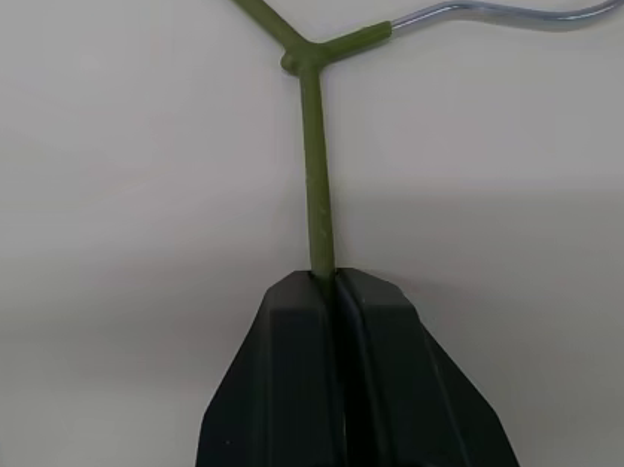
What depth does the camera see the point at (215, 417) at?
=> 6.5 cm
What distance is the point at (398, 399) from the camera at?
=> 6.6 cm
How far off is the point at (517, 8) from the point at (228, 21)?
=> 5.4 cm
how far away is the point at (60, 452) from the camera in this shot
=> 9.2 cm
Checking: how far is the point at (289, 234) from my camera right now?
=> 10.1 cm
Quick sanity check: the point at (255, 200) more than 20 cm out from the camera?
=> no
